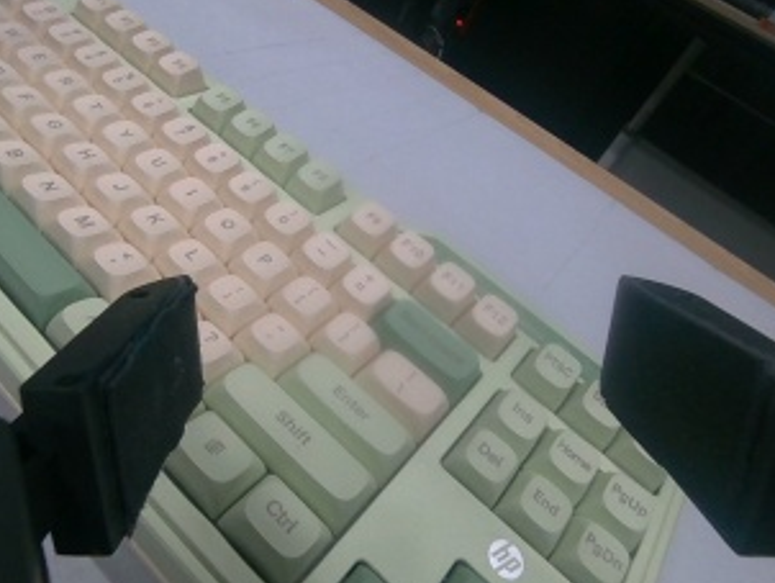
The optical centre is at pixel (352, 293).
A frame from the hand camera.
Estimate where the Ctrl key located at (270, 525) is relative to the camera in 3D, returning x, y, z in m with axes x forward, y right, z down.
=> 0.127, -0.019, 0.053
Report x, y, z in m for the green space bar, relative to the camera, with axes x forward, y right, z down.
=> 0.153, -0.091, -0.008
